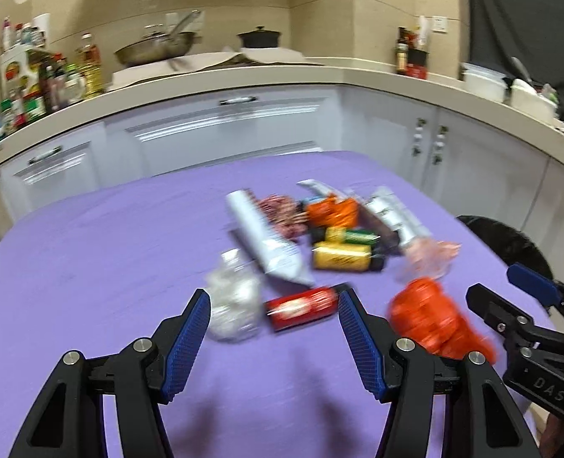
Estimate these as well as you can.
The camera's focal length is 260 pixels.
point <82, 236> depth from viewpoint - 28.3 cm
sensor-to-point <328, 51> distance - 95.7 cm
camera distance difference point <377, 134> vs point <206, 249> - 52.4 cm
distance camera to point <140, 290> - 21.6 cm
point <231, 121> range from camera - 72.5 cm
